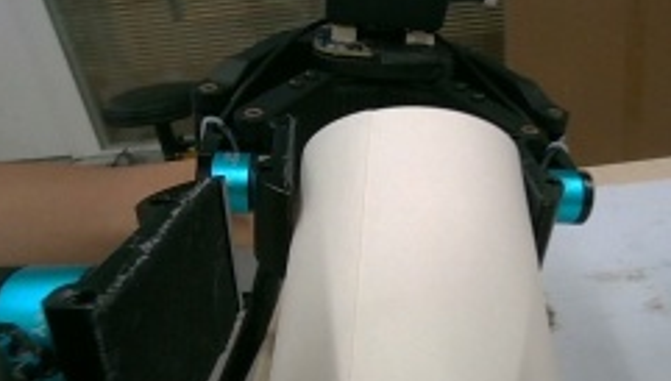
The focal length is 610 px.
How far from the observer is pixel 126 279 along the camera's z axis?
7.5 cm

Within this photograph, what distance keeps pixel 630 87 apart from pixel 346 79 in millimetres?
1845

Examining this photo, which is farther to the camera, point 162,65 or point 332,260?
point 162,65

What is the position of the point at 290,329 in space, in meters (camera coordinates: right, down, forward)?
(-0.008, 0.026, 0.115)

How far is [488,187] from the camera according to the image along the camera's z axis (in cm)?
12.6

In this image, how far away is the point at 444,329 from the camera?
0.342ft

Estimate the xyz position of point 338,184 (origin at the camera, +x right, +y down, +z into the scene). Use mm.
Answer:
(1, -1, 130)

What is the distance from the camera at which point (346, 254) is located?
118mm

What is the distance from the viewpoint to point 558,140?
0.189 m

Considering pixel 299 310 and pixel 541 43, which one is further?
pixel 541 43

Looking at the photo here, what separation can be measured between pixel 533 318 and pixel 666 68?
77.01 inches

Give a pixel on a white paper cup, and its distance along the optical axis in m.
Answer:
(416, 329), 0.104 m

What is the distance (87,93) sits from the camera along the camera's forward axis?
9.313ft

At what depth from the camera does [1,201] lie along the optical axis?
381mm

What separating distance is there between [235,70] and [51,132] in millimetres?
2939

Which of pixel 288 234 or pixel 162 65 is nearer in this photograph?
pixel 288 234

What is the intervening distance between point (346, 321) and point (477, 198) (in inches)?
1.50

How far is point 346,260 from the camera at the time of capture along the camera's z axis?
0.117 meters
